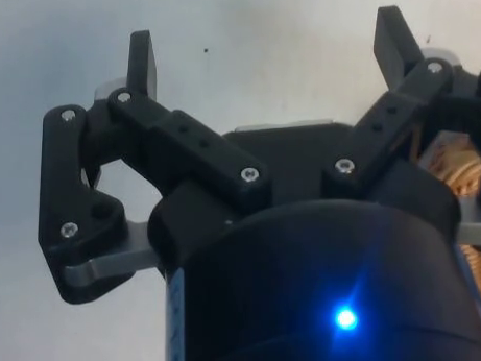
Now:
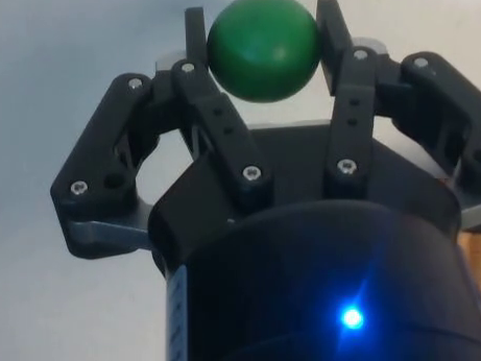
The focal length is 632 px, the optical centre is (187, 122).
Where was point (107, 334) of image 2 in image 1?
[100, 313]
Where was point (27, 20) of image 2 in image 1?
out of view
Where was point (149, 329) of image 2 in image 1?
[144, 307]
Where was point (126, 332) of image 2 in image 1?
[120, 310]
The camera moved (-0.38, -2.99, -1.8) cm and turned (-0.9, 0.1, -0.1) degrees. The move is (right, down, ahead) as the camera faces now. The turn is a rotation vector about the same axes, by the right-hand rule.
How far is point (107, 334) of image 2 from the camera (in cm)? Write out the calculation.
Same point in image 1: (100, 313)
Lens distortion: small
Without the rotation = (100, 313) rotated by (0.9, -0.1, 0.1) degrees = (99, 302)
Parallax in y = 302 - 334 = -32 px
Pixels from centre = 302 - 122 = 180 px
Depth = (focal length * move down - pixels from centre * move ahead) / parallax = (632 * (-2.99) - 180 * (-1.8)) / (-32) = (-1889.68 - (-324)) / (-32) = -1565.68 / (-32) = 48.9 cm
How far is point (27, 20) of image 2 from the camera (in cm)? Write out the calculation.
Same point in image 1: out of view, so can't triangulate
Depth by eye ~ 32.1 cm
